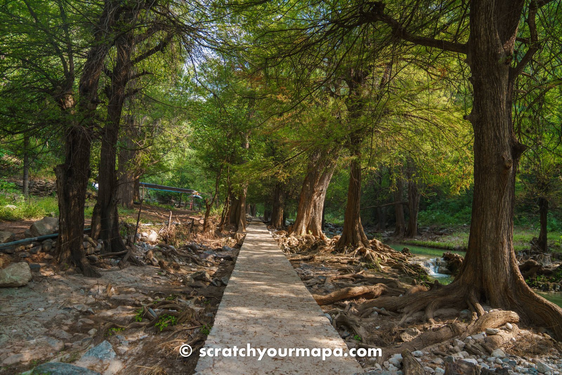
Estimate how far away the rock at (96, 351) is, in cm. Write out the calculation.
Edge pixels: (82, 358), (109, 342)
Physical size ≈ 34.7 cm
Size in pixels = sqrt((109 - 82)^2 + (358 - 342)^2) = 31 px
Focal length ≈ 320 px
Distance = focal length * physical size / size in pixels = 320 * 34.7 / 31 = 358.2 cm
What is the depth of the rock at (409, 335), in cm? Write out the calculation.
Edge pixels: (401, 339), (417, 328)
Physical size ≈ 25.6 cm
Size in pixels = sqrt((417 - 401)^2 + (339 - 328)^2) = 19 px
Distance = focal length * physical size / size in pixels = 320 * 25.6 / 19 = 431.2 cm
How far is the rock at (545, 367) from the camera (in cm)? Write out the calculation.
Edge pixels: (536, 364), (552, 370)
Physical size ≈ 17.0 cm
Size in pixels = sqrt((552 - 536)^2 + (370 - 364)^2) = 17 px
Distance = focal length * physical size / size in pixels = 320 * 17.0 / 17 = 320.0 cm
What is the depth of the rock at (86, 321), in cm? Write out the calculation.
Edge pixels: (77, 321), (94, 322)
Physical size ≈ 22.9 cm
Size in pixels = sqrt((94 - 77)^2 + (322 - 321)^2) = 17 px
Distance = focal length * physical size / size in pixels = 320 * 22.9 / 17 = 431.1 cm
